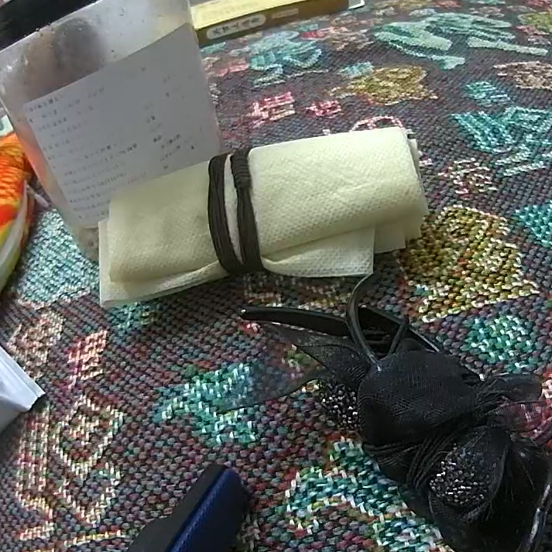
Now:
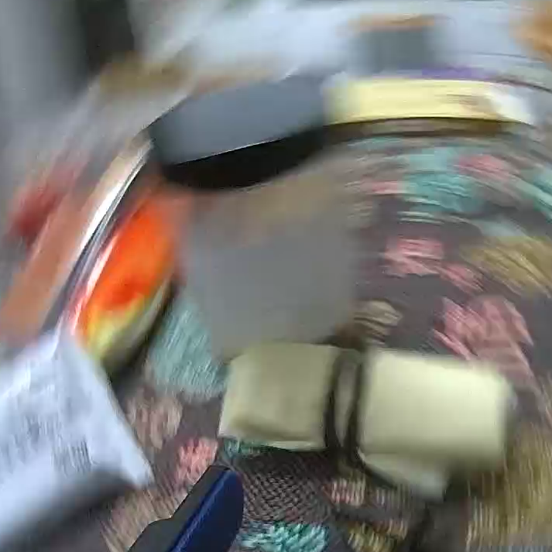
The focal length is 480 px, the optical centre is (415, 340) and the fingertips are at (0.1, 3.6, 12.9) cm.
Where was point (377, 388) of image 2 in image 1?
[260, 169]
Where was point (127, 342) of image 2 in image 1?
out of view
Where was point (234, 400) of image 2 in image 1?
[107, 253]
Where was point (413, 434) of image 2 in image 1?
[318, 201]
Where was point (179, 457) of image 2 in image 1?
[68, 364]
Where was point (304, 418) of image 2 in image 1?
[189, 236]
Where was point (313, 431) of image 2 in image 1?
[204, 249]
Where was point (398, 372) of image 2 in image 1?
[279, 149]
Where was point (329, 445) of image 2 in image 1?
[227, 266]
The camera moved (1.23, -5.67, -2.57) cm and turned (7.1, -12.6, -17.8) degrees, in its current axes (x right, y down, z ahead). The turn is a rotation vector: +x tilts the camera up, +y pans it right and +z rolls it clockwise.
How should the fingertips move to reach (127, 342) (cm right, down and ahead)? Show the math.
Same point in image 1: out of view, so can't triangulate
Depth ≈ 21.3 cm
Right of the camera ≈ -14.7 cm
Down from the camera ≈ 0.1 cm
From the fingertips = (right, down, depth) - fingertips = (-14.7, 0.1, 21.3) - (0.1, 3.6, 12.9) = (-14.8, -3.5, 8.4) cm
Between the fingers? no
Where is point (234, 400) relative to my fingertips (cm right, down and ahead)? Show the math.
Same point in image 1: (107, 253)
Lens distortion: too large to triangulate
Depth ≈ 17.0 cm
Right of the camera ≈ -6.8 cm
Down from the camera ≈ 2.3 cm
From the fingertips = (right, down, depth) - fingertips = (-6.8, 2.3, 17.0) - (0.1, 3.6, 12.9) = (-6.9, -1.3, 4.1) cm
Between the fingers? no
